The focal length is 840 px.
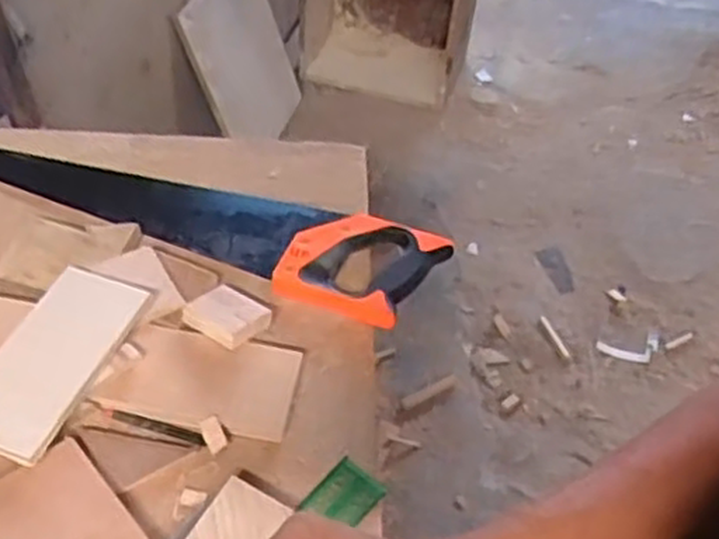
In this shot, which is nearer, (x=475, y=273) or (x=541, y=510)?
(x=541, y=510)

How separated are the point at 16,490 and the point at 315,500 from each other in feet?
0.732

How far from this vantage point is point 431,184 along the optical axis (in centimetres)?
199.4

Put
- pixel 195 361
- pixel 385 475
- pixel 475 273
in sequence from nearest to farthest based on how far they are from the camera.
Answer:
pixel 195 361, pixel 385 475, pixel 475 273

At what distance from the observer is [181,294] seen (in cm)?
75.1

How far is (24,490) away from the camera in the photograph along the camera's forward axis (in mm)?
628

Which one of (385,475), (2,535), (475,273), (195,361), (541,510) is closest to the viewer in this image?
(541,510)

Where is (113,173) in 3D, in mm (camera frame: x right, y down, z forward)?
(-253, -99, 868)

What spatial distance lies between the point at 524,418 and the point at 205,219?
981 mm

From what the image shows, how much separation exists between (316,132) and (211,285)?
4.706 feet

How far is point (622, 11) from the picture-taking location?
2466 mm

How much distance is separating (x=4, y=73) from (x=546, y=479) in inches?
43.98

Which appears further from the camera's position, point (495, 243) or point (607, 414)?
point (495, 243)

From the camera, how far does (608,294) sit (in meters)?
1.829

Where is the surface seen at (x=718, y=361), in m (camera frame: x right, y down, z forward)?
(0.737, 0.189, 1.734)

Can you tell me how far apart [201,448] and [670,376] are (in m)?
1.275

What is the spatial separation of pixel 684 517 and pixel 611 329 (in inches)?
55.38

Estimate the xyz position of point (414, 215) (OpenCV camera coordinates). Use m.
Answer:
(0.129, -0.126, 1.964)

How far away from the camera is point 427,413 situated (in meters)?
1.596

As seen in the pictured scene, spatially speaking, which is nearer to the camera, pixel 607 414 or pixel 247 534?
pixel 247 534

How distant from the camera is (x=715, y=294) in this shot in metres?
1.864

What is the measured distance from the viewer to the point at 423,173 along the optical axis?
6.638ft

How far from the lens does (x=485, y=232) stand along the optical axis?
1.925 m
